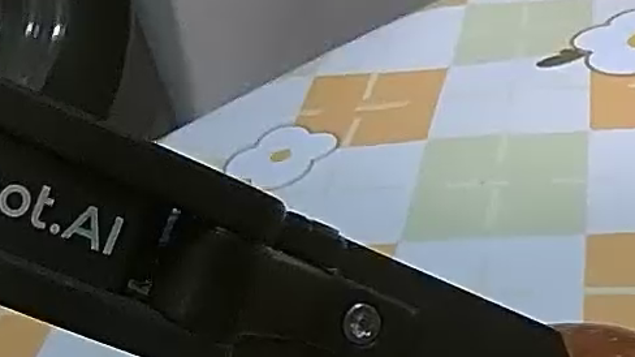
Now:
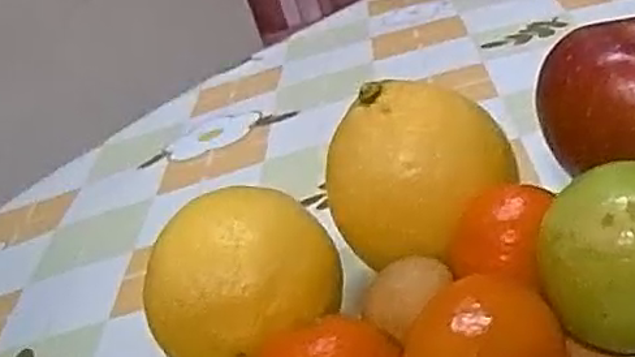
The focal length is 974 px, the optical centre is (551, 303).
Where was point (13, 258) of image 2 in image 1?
[361, 172]
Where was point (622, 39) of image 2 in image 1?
out of view
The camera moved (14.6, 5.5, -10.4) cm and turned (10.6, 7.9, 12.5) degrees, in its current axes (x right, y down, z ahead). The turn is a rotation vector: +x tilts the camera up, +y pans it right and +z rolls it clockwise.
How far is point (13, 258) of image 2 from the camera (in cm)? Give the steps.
In image 1: (361, 172)
Lens distortion: too large to triangulate
Depth by eye: about 40.8 cm
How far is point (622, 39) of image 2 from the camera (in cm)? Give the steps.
In image 1: out of view, so can't triangulate
Depth by eye: about 27.7 cm
